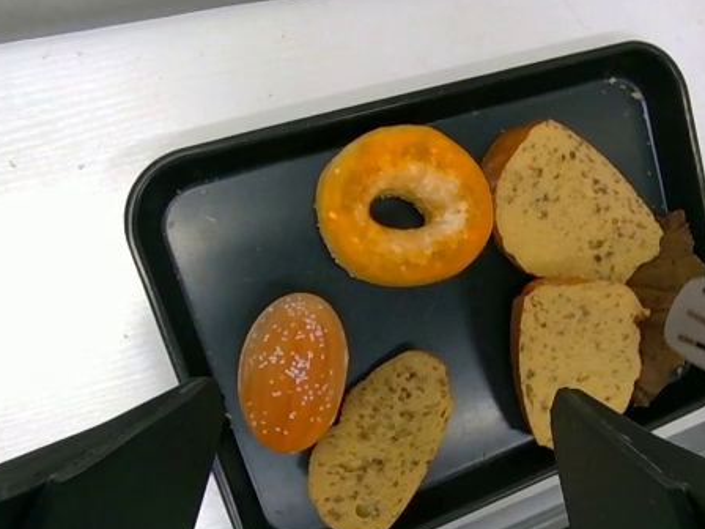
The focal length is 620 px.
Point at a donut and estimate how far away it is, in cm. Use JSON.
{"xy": [409, 162], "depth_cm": 31.8}
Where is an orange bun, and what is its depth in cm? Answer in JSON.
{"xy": [293, 356], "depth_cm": 30.3}
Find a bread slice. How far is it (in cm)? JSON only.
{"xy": [370, 463], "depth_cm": 33.8}
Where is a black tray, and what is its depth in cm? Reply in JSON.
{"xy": [224, 238], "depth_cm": 33.0}
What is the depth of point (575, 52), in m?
0.359
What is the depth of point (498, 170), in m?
0.353
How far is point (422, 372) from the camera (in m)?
0.353
